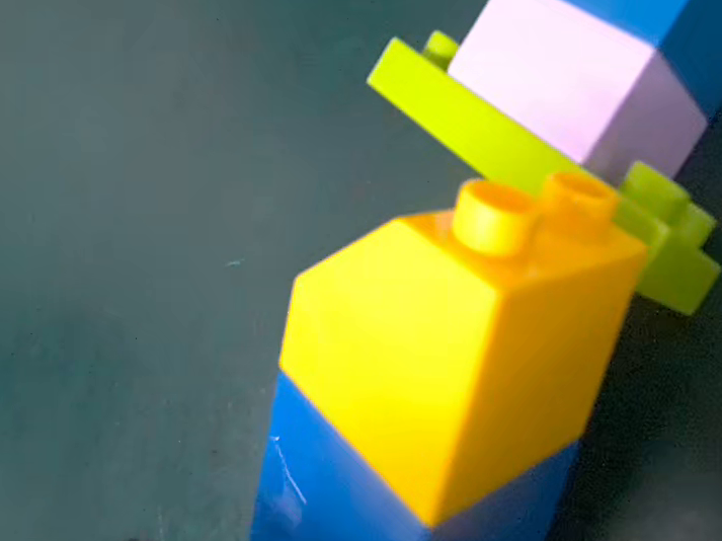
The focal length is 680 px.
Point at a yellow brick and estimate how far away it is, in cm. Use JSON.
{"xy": [452, 325], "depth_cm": 7.6}
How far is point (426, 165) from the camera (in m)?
0.156
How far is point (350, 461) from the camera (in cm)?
8.6
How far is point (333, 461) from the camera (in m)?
0.088
